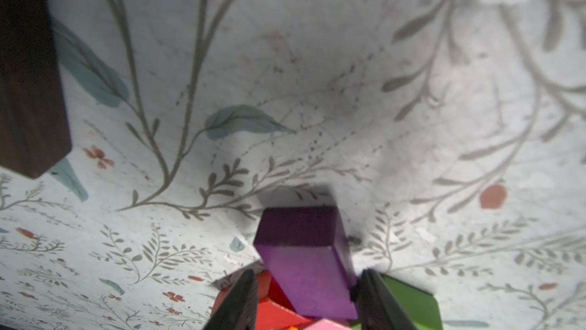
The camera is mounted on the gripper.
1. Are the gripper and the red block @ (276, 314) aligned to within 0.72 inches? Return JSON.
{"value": false}
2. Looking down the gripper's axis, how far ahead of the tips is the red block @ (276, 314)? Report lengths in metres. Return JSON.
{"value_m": 0.008}
